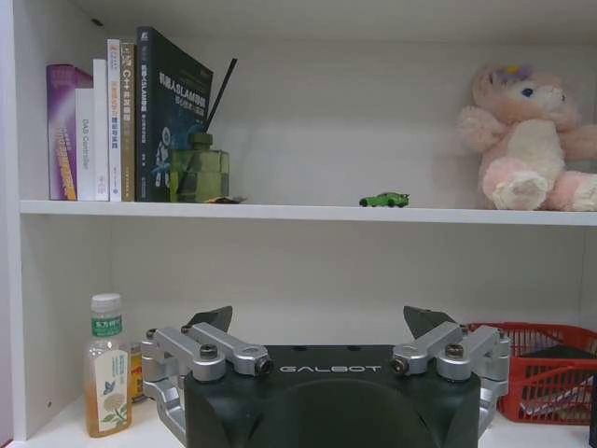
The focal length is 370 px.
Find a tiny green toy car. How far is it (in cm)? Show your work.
Location: (384, 198)
Edge pixels: (360, 200), (409, 200)
Size in the image = 409 - 360 = 49 px
Actual size ≈ 7.9 cm
Depth = focal length · actual size / size in the image = 370 · 7.9 / 49 = 59.7 cm
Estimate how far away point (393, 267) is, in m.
0.748
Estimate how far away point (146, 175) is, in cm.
55.3
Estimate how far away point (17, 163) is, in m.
0.499
